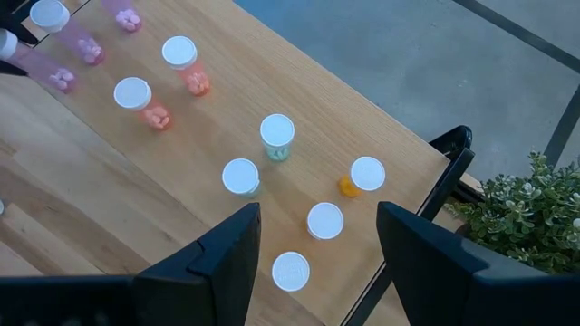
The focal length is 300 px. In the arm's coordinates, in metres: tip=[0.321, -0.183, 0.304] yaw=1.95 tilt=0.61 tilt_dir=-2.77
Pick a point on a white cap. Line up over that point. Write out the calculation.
White cap: at (291, 267)
Spot straight below the gripper: (309, 226)
Gap right in the picture ~ -0.012 m
Gap up in the picture ~ -0.028 m
Picture right, in the arm's axes = (cos(yaw), sin(yaw)) = (cos(1.95), sin(1.95)) = (-0.370, 0.929)
Picture up, in the arm's axes = (-sin(yaw), cos(yaw)) = (-0.929, -0.370)
Move = gap right * picture right + gap up * picture up = -0.012 * (-0.370, 0.929) + (-0.028) * (-0.929, -0.370) = (0.030, -0.001) m
Goal = tip + move = (0.321, -0.183) + (0.030, -0.001) = (0.351, -0.184) m
Length of the move = sqrt(0.030**2 + (-0.001)**2) = 0.030 m
Already lined up (within 0.02 m)? 0.030 >= 0.02, so no
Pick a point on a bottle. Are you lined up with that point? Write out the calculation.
Bottle: at (51, 17)
Spot straight below the gripper: (309, 226)
Gap right in the picture ~ -0.210 m
Gap up in the picture ~ 0.164 m
Picture right, in the arm's axes = (cos(yaw), sin(yaw)) = (cos(1.95), sin(1.95)) = (-0.370, 0.929)
Picture up, in the arm's axes = (-sin(yaw), cos(yaw)) = (-0.929, -0.370)
Move = gap right * picture right + gap up * picture up = -0.210 * (-0.370, 0.929) + 0.164 * (-0.929, -0.370) = (-0.075, -0.256) m
Goal = tip + move = (0.321, -0.183) + (-0.075, -0.256) = (0.246, -0.439) m
Length of the move = sqrt((-0.075)**2 + (-0.256)**2) = 0.267 m
Lined up (within 0.02 m)? 0.267 >= 0.02, so no
